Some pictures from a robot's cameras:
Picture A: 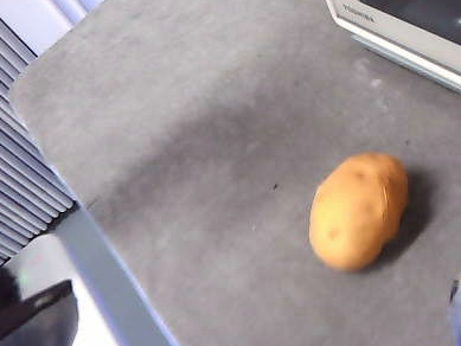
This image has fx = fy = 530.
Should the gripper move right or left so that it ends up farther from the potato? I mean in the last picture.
left
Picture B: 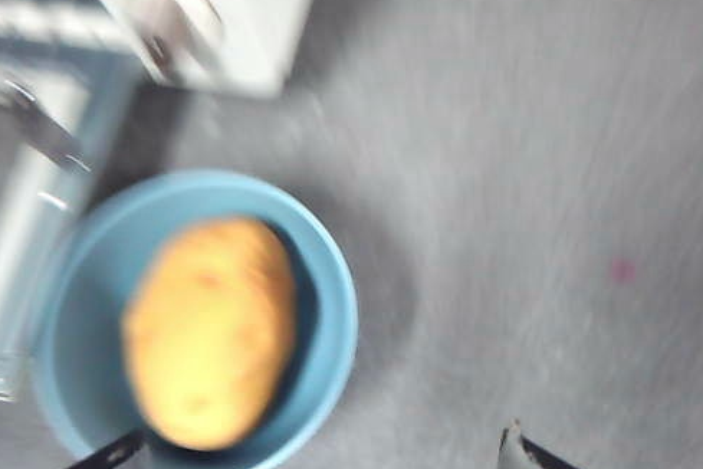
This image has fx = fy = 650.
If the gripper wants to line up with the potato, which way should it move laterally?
left
